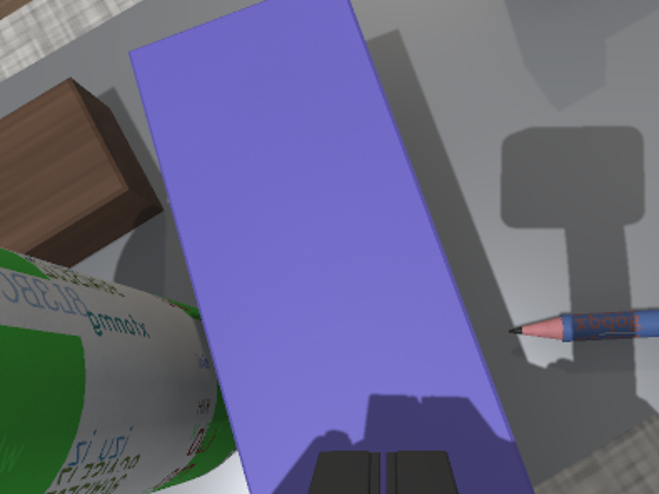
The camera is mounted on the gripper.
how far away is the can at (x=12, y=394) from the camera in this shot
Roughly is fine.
approx. 104 mm
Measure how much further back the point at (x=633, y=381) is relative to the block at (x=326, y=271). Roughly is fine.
approx. 52 mm
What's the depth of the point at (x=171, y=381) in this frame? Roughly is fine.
approx. 156 mm
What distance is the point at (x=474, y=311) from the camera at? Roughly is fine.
approx. 214 mm
